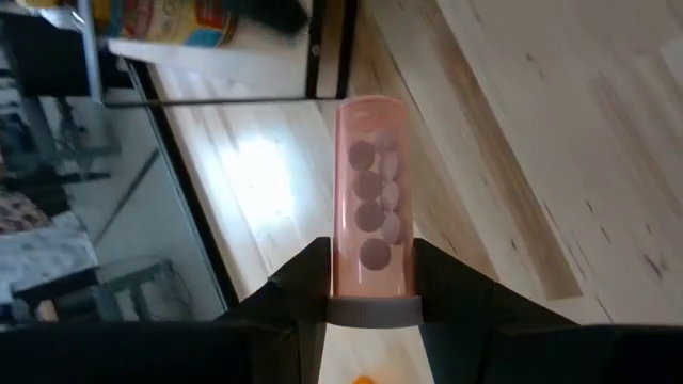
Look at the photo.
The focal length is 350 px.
Question: how wide would u say the pink vial is
[cm] No need to be exact. Return JSON.
Answer: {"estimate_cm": 2}

Question: Can you tell how far the pink vial is from the camera? [cm] No need to be exact. Return JSON.
Answer: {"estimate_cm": 9}

Question: How long is the pink vial in reality? [cm] No need to be exact. Return JSON.
Answer: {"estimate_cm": 6}

